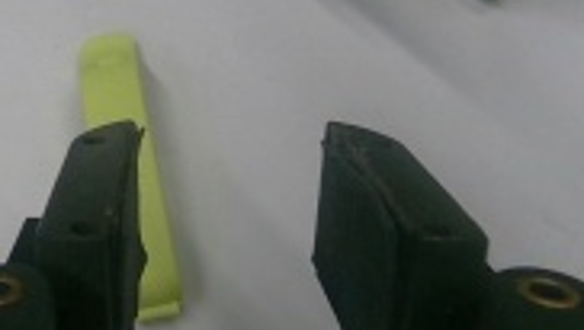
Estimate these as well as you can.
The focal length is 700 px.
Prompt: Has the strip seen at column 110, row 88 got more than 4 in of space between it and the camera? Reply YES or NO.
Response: YES.

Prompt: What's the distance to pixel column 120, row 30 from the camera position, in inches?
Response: 6.5 in.

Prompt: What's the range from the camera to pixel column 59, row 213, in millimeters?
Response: 76 mm.

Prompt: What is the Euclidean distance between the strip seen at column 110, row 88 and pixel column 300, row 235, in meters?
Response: 0.051 m.

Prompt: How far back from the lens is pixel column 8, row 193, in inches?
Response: 5.8 in.

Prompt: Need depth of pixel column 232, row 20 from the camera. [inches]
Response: 6.5 in.

